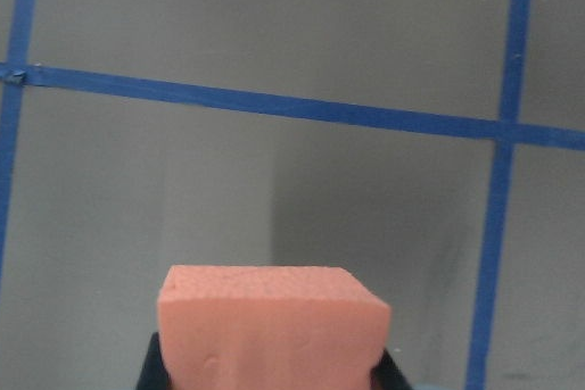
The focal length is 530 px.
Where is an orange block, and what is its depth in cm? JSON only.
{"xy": [272, 349], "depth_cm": 12.4}
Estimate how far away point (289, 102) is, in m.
0.261
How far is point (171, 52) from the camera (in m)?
0.262
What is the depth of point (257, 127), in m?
0.262
